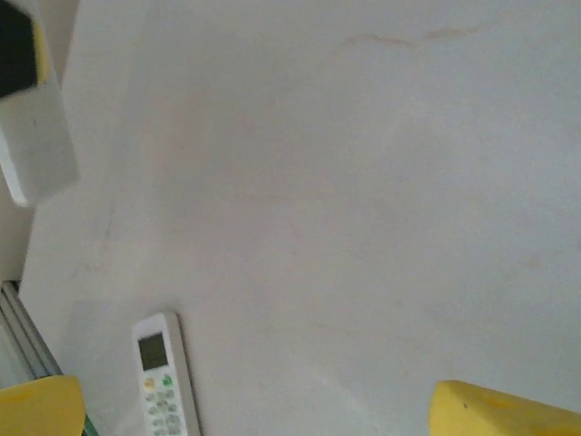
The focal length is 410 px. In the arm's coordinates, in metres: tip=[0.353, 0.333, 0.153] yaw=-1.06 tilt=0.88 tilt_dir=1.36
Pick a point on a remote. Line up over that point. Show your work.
Remote: pixel (172, 426)
Where the gripper would land: (448, 335)
Error right in the picture ~ -0.203 m
Error up in the picture ~ -0.088 m
Picture right, in the arm's axes = (cos(yaw), sin(yaw)) = (cos(-1.06), sin(-1.06)) = (0.489, -0.872)
Picture up, in the arm's axes = (-sin(yaw), cos(yaw)) = (0.872, 0.489)
Move = error right * picture right + error up * picture up = -0.203 * (0.489, -0.872) + (-0.088) * (0.872, 0.489) = (-0.176, 0.134) m
New position = tip + move = (0.353, 0.333) + (-0.176, 0.134) = (0.177, 0.467) m
Length of the move = sqrt((-0.176)**2 + 0.134**2) = 0.221 m
Lined up to begin with (within 0.02 m)? 0.221 >= 0.02, so no
